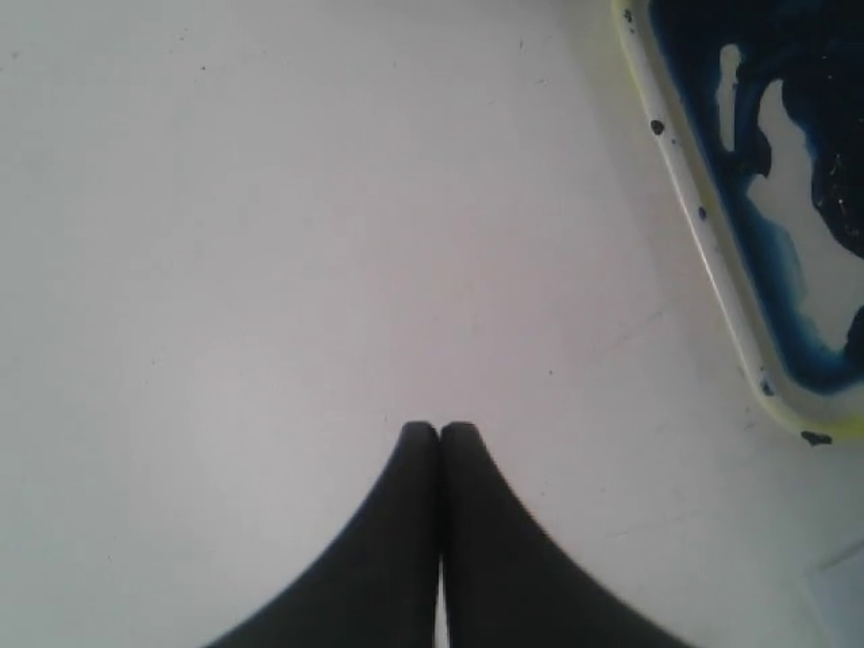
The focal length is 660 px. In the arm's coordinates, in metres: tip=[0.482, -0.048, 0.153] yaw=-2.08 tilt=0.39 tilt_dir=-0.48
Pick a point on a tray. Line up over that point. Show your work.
Tray: pixel (760, 174)
Where the gripper would land: (439, 389)
Error right in the picture: about 0.118 m
Error up in the picture: about 0.080 m
Picture right, in the arm's axes = (cos(yaw), sin(yaw)) = (cos(-2.08), sin(-2.08)) = (-0.487, -0.873)
Picture up, in the arm's axes = (-sin(yaw), cos(yaw)) = (0.873, -0.487)
Move = error right * picture right + error up * picture up = 0.118 * (-0.487, -0.873) + 0.080 * (0.873, -0.487) = (0.012, -0.142) m
Target = tip + move = (0.482, -0.048) + (0.012, -0.142) = (0.494, -0.190) m
Length of the move = sqrt(0.012^2 + (-0.142)^2) = 0.143 m
Lined up before moving (within 0.02 m)? 0.143 >= 0.02, so no
